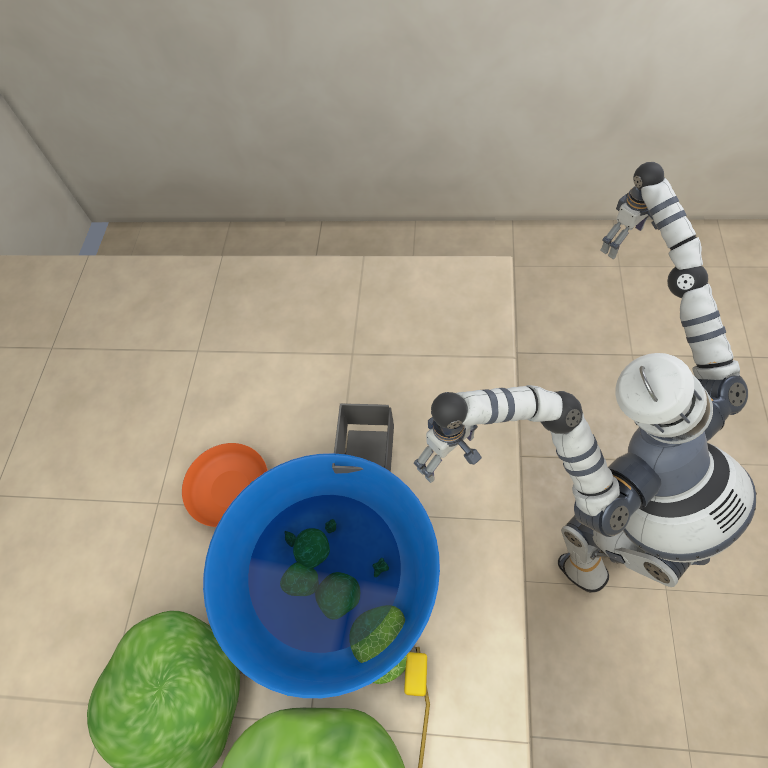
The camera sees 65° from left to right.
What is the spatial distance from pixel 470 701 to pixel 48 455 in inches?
53.57

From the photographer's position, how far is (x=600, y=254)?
9.667 ft

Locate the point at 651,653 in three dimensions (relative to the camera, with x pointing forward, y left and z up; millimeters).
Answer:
(2094, -930, -937)

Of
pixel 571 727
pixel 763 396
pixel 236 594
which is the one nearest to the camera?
pixel 236 594

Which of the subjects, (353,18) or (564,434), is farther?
(353,18)

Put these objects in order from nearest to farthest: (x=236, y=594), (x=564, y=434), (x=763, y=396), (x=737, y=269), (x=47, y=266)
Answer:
(x=564, y=434)
(x=236, y=594)
(x=47, y=266)
(x=763, y=396)
(x=737, y=269)

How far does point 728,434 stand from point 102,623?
234.4cm

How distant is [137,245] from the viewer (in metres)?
3.236

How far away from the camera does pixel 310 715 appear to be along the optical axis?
1260 millimetres

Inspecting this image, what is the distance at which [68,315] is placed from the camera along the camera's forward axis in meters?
2.036

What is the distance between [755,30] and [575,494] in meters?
1.966

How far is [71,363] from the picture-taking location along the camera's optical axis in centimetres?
193.9

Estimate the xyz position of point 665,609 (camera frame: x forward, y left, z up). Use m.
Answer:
(2.158, -1.008, -0.808)

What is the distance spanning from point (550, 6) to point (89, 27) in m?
1.763

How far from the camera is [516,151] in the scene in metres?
2.723

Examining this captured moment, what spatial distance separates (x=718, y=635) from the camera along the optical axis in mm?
2104

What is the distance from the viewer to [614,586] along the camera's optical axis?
2209mm

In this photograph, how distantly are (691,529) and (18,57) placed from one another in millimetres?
3002

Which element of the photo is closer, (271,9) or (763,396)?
(271,9)

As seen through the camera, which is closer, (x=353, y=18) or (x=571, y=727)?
(x=571, y=727)

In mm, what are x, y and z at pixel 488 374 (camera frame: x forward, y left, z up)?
(1792, -311, 28)

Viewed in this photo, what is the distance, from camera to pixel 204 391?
1846 mm

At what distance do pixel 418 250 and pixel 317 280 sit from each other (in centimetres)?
115.9
